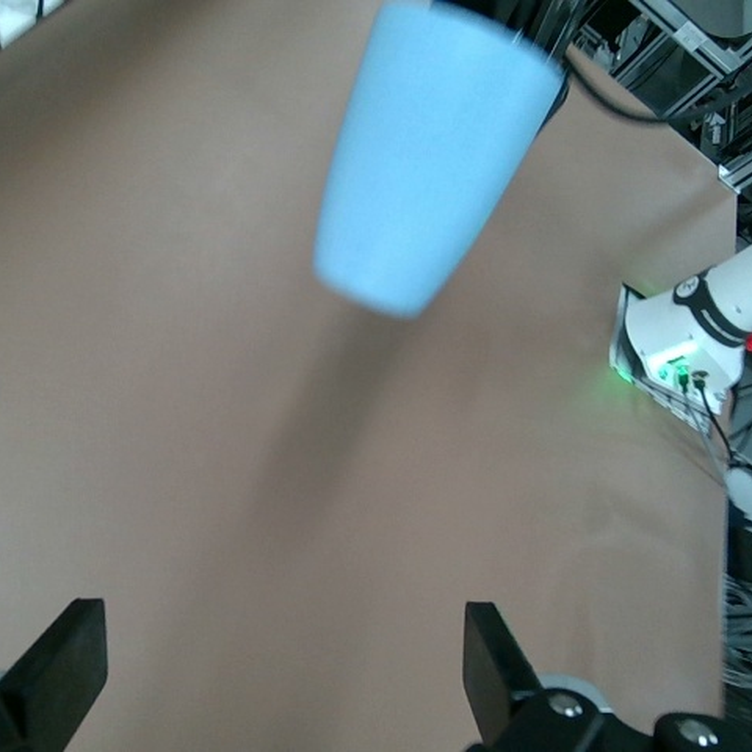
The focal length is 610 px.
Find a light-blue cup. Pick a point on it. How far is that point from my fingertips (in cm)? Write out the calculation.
Where the fingertips would meet: at (288, 612), depth ≈ 16.4 cm
Light-blue cup: at (451, 101), depth ≈ 20.4 cm
Ahead = object depth − fingertip depth = 20.4 − 16.4 = 4.0 cm
Right of the fingertips ≈ 5.3 cm
Down from the fingertips ≈ -15.8 cm
Total distance = √(ahead² + right² + down²) = √(4.0² + 5.3² + (-15.8)²) = 17.1 cm
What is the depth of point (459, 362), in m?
0.82
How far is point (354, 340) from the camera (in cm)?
76.5
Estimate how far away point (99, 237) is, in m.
0.67
